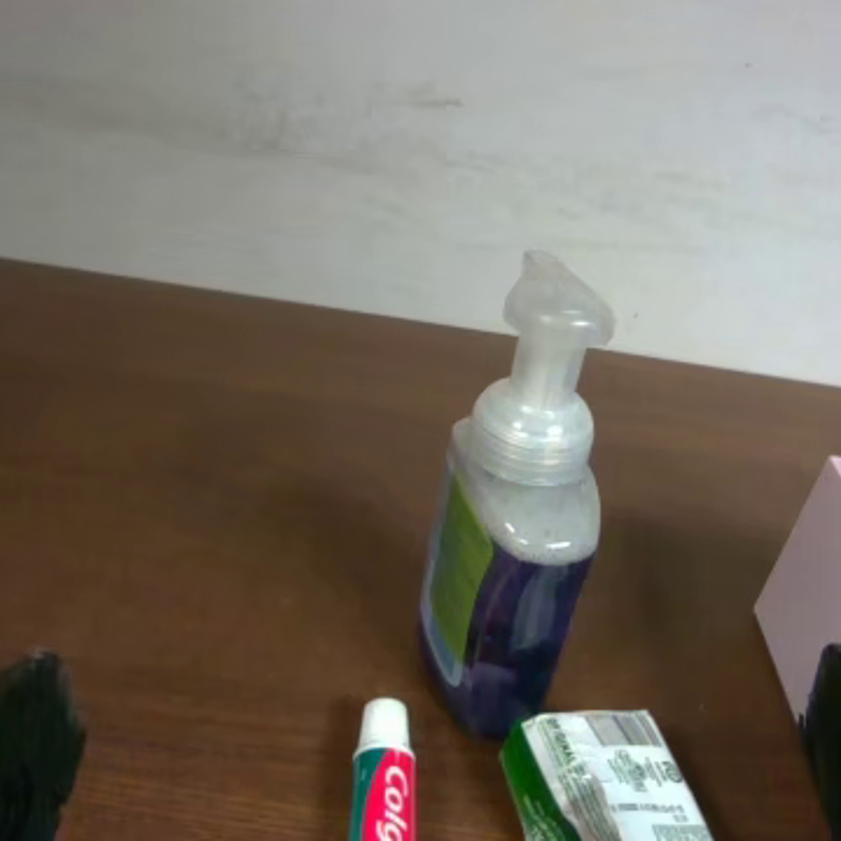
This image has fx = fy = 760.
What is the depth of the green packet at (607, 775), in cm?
25.2
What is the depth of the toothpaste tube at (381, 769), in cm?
24.9
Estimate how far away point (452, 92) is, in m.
0.541
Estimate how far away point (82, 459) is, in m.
0.405
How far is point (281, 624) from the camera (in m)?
0.325
